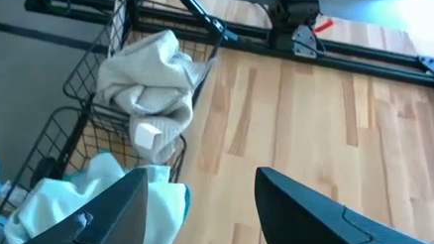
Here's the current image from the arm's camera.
How far is the grey towels at pixel <152, 76> laterally from where the fingertips are? Don't use digits. -> two inches to the left
what's the forward distance to the grey towels at pixel <152, 76> from the fingertips along the gripper's pointing direction
Don't use digits. -> seventeen inches
